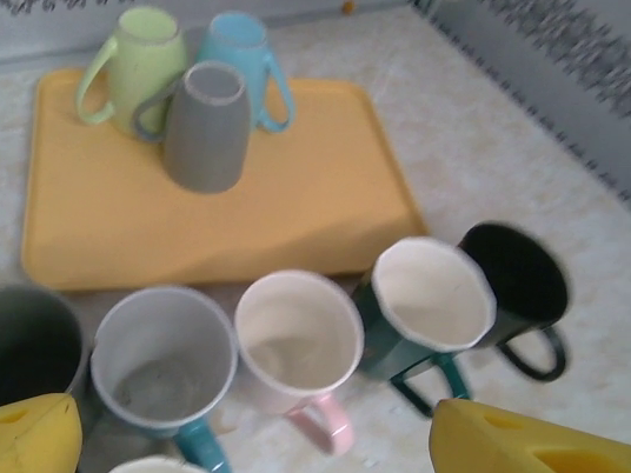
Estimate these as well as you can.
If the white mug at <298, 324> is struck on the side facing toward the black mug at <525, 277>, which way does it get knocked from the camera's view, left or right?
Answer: left
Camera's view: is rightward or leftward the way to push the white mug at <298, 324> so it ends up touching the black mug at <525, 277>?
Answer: rightward
